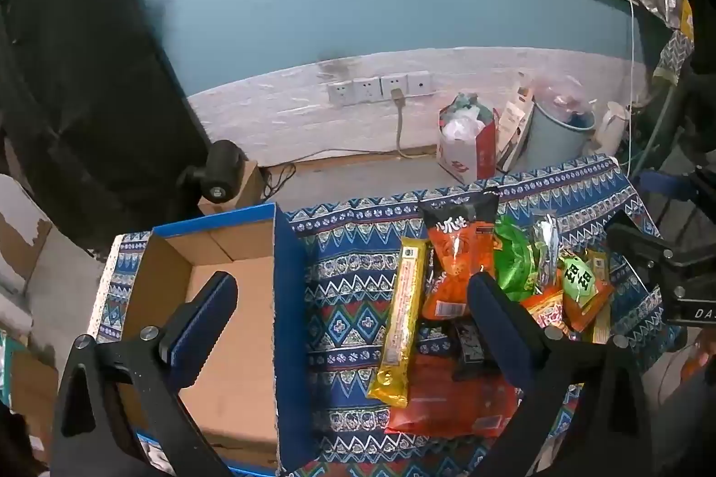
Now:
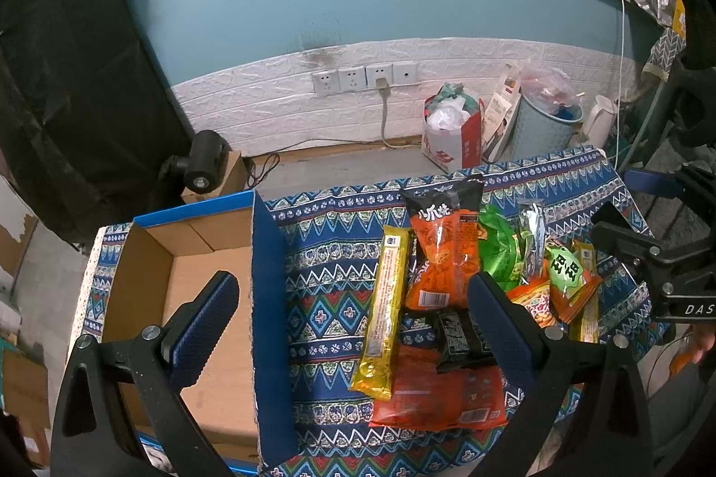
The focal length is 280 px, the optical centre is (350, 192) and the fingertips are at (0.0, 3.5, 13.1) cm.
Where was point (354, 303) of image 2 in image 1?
[372, 312]
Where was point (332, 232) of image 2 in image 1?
[351, 243]
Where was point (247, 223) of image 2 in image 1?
[269, 235]
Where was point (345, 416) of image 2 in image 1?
[362, 423]
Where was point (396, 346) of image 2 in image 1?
[413, 354]
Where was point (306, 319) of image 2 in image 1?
[325, 328]
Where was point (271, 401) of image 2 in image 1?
[290, 408]
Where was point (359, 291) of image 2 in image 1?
[377, 302]
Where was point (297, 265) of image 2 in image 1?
[315, 275]
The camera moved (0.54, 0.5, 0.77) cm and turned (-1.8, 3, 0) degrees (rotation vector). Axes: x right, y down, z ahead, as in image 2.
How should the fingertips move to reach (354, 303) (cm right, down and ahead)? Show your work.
In image 1: (372, 312)
Lens distortion: small
With the camera's turn undone = (372, 312) rotated by (1.8, -3, 0) degrees = (357, 301)
Shift in x = 357 - 354 = 3 px, too small to triangulate
Estimated depth ≈ 31.6 cm
Right of the camera ≈ 0.5 cm
Down from the camera ≈ 13.1 cm
Offset = (right, down, depth) - fingertips = (0.5, 13.1, 31.6) - (0.0, 3.5, 13.1) = (0.5, 9.6, 18.5) cm
Between the fingers? no
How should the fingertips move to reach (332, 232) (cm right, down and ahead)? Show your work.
In image 1: (351, 243)
Lens distortion: small
With the camera's turn undone = (351, 243) rotated by (1.8, -3, 0) degrees = (336, 234)
Shift in x = 336 - 332 = 4 px, too small to triangulate
Estimated depth ≈ 37.7 cm
Right of the camera = (x - centre x) · depth / focal length = (332 - 350) · 37.7 / 280 = -2.4 cm
Down from the camera = (y - centre y) · depth / focal length = (232 - 192) · 37.7 / 280 = 5.4 cm
Offset = (right, down, depth) - fingertips = (-2.4, 5.4, 37.7) - (0.0, 3.5, 13.1) = (-2.4, 1.9, 24.6) cm
Between the fingers? no
